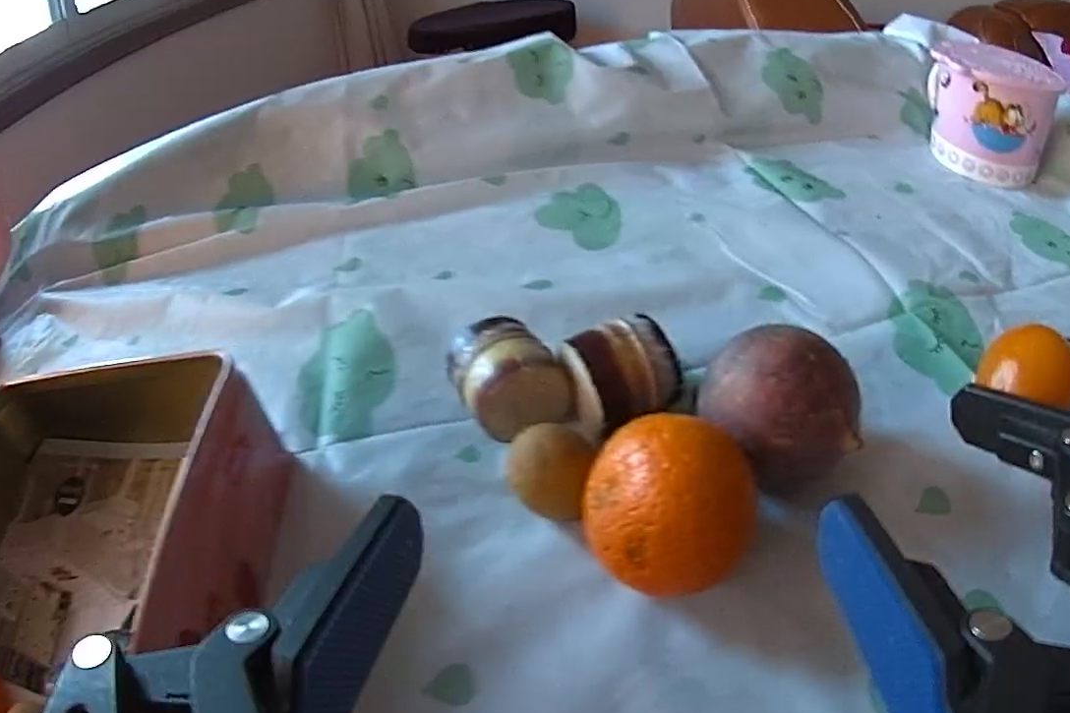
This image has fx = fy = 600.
Would the left-right distance between the brown-purple round fruit at <781, 387> and the small tan fruit at <551, 459> start shrinking if the brown-purple round fruit at <781, 387> rolled toward the left of the picture?
yes

Told to pick the object farther left in the photo, which should the robot choose: the small tan fruit at <551, 459> or the brown-purple round fruit at <781, 387>?
the small tan fruit

